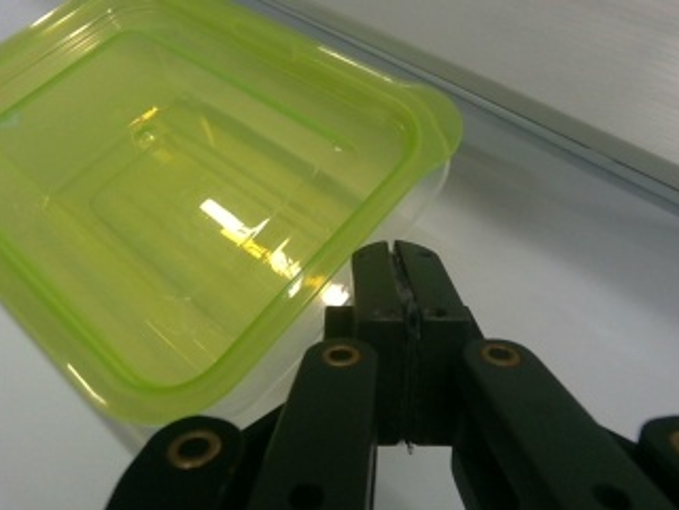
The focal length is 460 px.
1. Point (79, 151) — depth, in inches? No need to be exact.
It's about 8 in away.
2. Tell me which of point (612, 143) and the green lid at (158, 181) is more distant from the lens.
I'd go with the green lid at (158, 181).
